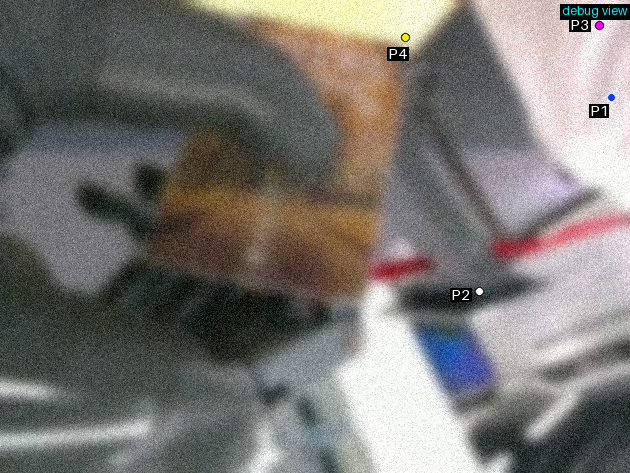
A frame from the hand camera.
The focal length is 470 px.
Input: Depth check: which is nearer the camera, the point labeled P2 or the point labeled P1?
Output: the point labeled P1
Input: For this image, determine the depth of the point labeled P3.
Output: 52.3 cm
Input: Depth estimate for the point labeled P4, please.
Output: 48.7 cm
